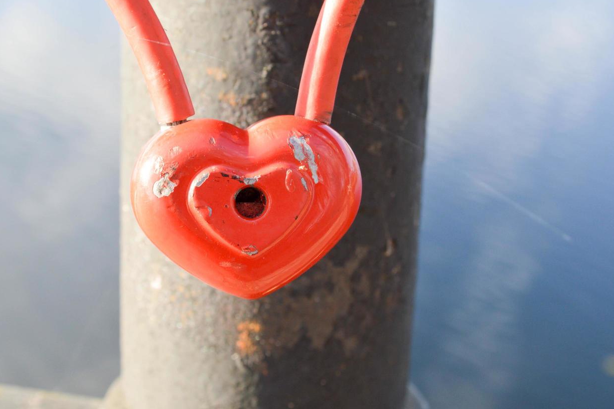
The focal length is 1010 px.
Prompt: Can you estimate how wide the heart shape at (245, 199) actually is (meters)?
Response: roughly 0.075 m

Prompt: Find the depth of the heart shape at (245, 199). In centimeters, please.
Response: roughly 33.7 cm

